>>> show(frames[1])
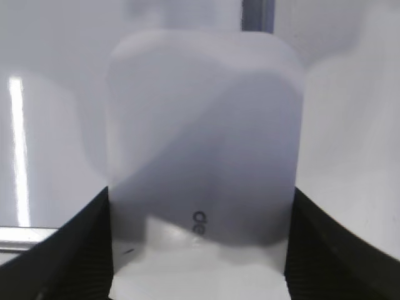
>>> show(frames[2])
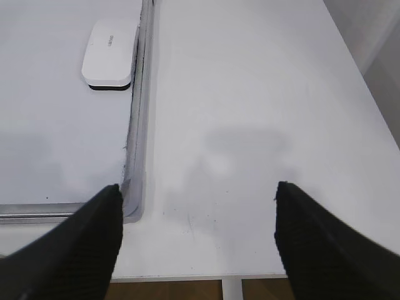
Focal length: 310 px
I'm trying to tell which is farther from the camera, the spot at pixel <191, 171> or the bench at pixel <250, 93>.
the bench at pixel <250, 93>

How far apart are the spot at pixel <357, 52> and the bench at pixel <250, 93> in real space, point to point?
0.451 metres

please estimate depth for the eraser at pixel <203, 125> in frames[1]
0.096 metres

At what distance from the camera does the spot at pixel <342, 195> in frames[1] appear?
0.210 metres

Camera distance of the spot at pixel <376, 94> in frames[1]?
0.195 metres

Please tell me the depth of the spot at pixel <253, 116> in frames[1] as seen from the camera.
0.097 metres

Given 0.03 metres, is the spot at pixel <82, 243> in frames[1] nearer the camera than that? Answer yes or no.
no

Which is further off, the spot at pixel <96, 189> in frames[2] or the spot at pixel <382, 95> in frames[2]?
the spot at pixel <382, 95> in frames[2]

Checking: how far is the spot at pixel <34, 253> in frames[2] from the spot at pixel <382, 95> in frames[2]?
0.736 metres

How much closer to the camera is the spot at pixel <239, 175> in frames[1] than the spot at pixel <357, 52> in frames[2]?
0.617 metres

